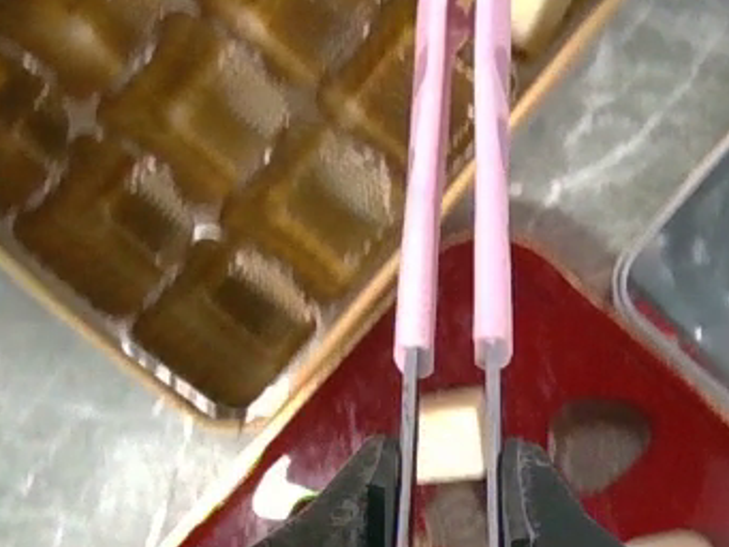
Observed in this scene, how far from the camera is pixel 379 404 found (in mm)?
318

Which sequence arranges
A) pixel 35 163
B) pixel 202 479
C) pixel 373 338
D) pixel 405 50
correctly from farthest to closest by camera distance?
pixel 202 479 > pixel 373 338 > pixel 35 163 > pixel 405 50

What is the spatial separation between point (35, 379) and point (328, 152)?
14.6cm

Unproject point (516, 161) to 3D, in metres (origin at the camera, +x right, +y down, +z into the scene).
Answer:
(0.050, -0.037, 0.304)

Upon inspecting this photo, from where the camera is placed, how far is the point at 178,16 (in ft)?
0.885

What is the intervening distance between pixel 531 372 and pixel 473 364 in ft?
0.065

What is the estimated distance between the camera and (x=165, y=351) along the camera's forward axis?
0.918 ft

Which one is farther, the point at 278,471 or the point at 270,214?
the point at 278,471

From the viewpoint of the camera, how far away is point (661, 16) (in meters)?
0.292

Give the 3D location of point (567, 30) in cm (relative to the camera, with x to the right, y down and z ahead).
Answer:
(5.5, -6.5, 24.9)

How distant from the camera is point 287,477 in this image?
0.325 meters

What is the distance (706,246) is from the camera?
295mm

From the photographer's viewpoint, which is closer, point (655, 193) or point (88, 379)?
point (655, 193)

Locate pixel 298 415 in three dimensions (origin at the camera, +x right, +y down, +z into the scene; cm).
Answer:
(-2.2, 4.9, 32.1)

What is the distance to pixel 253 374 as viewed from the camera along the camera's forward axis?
0.919 feet

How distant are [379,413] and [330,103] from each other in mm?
109

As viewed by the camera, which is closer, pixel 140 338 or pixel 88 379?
pixel 140 338

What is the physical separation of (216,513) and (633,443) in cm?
14.5

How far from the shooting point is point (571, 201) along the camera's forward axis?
30.3cm

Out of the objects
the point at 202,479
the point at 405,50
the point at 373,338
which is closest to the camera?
the point at 405,50

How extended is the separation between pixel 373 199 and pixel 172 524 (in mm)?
149

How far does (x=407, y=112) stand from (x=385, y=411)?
0.106 metres

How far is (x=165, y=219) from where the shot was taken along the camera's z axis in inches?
10.98
